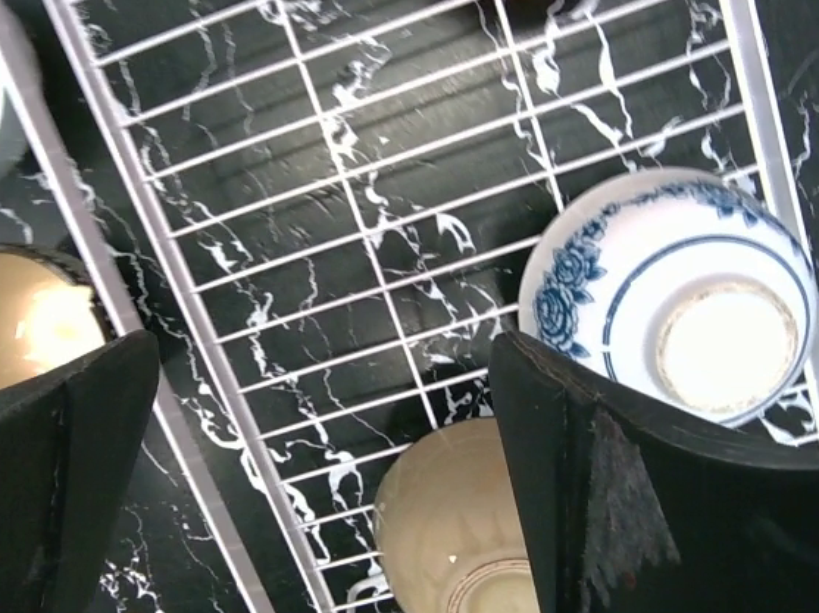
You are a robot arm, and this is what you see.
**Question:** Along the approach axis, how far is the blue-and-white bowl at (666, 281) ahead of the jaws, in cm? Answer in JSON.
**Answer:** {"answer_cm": 4.3}

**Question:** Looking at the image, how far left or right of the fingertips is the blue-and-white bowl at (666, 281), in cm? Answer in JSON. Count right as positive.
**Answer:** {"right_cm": 11.8}

